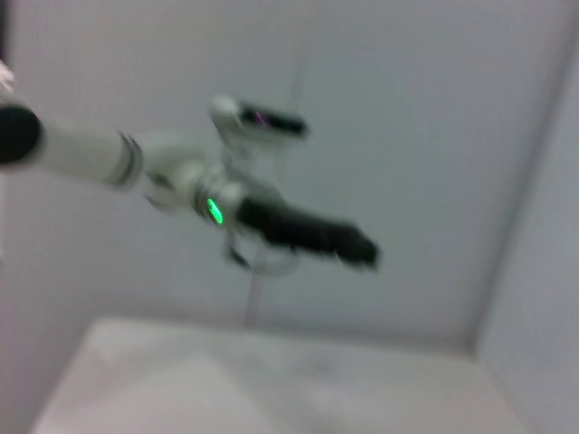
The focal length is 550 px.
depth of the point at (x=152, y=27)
approximately 81.2 cm
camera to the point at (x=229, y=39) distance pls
approximately 83.0 cm
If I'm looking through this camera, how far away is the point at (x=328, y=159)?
approximately 90.7 cm
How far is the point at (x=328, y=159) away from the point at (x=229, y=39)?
approximately 24.4 cm
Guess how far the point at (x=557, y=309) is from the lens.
approximately 86.4 cm
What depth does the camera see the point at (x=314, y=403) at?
approximately 81.0 cm
